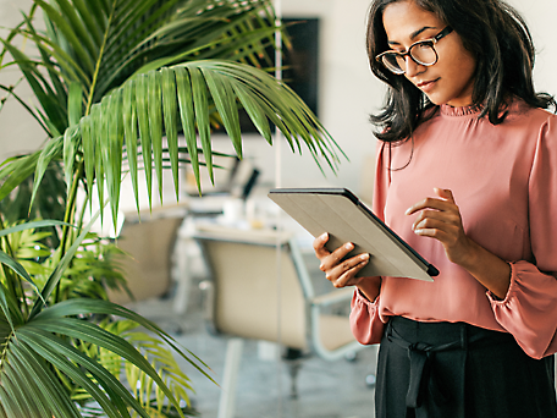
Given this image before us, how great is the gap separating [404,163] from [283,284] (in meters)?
1.25

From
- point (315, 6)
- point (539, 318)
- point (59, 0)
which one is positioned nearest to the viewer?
point (539, 318)

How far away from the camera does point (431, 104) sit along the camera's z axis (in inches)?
49.4

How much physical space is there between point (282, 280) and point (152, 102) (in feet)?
4.50

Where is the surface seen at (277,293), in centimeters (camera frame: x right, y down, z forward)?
(0, 31, 243)

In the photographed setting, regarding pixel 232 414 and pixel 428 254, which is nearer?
pixel 428 254

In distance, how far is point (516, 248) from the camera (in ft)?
3.61

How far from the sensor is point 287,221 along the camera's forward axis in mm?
2396

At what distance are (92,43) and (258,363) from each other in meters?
1.41

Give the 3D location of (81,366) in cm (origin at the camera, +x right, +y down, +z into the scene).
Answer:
(-33, 26, 112)

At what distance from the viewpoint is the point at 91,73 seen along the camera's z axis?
5.18 feet

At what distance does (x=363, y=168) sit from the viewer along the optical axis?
234 centimetres

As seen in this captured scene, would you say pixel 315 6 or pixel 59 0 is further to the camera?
pixel 315 6

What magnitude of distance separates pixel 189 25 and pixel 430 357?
982 millimetres

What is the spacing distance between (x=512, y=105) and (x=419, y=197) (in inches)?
8.9

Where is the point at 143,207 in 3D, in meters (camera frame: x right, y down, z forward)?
(-0.48, -0.01, 2.38)

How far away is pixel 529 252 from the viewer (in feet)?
3.67

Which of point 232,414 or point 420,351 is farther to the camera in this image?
point 232,414

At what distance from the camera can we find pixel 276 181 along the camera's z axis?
2391 mm

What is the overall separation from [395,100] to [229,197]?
1282mm

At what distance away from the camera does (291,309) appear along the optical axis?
7.91ft

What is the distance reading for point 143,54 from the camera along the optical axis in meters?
1.57

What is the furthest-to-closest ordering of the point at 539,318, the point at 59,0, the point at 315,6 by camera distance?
1. the point at 315,6
2. the point at 59,0
3. the point at 539,318
